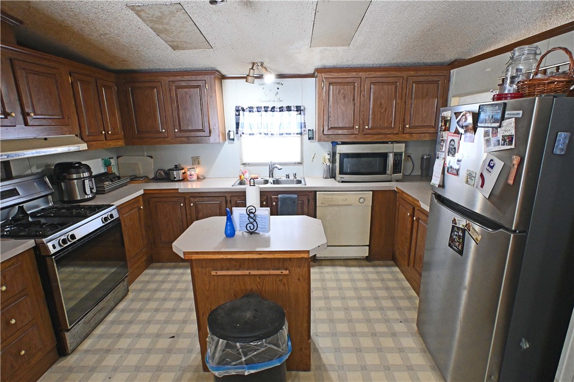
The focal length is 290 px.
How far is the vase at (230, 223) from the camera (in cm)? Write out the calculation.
Opposite edges: (228, 208), (228, 237)
Physical size ~ 19.3 cm
Apparent size = 237 - 208 = 29 px
Distance = focal length * physical size / apparent size = 290 * 19.3 / 29 = 193.0 cm
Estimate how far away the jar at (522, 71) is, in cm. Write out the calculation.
Opposite edges: (528, 45), (511, 92)
Physical size ~ 27.8 cm
Apparent size = sqrt((528 - 511)**2 + (92 - 45)**2) = 50 px
Distance = focal length * physical size / apparent size = 290 * 27.8 / 50 = 161.2 cm
